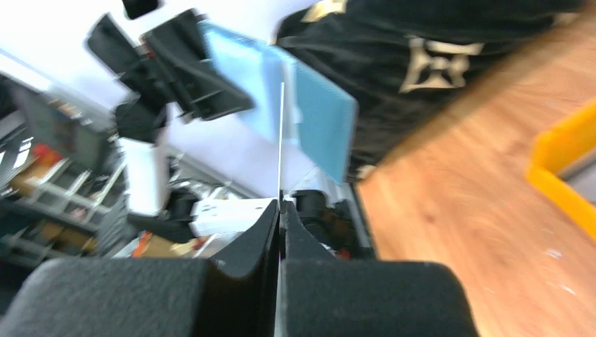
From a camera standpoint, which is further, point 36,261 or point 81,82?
point 36,261

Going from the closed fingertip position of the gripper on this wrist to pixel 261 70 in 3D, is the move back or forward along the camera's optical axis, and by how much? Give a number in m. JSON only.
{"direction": "forward", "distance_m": 0.078}

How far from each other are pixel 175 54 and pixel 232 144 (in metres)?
0.564

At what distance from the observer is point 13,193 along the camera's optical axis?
3.585m

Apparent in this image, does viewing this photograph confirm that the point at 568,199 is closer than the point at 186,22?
No

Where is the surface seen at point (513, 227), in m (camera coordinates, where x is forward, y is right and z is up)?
(0.402, 0.293, -0.082)

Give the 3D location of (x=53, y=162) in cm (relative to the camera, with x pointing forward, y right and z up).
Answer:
(384.4, -311.1, 5.4)

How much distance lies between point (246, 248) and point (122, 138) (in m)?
0.416

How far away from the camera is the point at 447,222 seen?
1.578ft

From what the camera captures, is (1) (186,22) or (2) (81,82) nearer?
(1) (186,22)

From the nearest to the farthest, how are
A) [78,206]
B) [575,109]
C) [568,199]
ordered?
[568,199] < [575,109] < [78,206]

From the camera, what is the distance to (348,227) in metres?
0.615

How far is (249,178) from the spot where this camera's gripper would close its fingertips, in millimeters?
777

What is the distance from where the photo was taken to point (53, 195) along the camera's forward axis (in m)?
3.720

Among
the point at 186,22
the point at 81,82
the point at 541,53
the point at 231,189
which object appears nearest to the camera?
the point at 186,22

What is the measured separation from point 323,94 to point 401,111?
405 mm

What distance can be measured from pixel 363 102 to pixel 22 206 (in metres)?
4.650

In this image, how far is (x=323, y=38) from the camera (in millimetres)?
557

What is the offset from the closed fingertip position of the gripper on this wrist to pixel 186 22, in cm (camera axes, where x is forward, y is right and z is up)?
(14.7, -10.1, 16.2)

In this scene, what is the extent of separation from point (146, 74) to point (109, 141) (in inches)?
13.36

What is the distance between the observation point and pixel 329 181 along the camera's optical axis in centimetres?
79.7

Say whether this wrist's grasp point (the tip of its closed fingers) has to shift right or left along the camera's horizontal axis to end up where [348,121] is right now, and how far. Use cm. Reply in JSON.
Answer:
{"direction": "right", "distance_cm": 4.1}

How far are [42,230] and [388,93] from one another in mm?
4868

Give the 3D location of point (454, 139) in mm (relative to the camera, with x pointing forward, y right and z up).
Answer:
(555, 293, 51)

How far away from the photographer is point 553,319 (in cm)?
32.6

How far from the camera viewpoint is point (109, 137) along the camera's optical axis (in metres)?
0.637

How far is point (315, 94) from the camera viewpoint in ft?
0.683
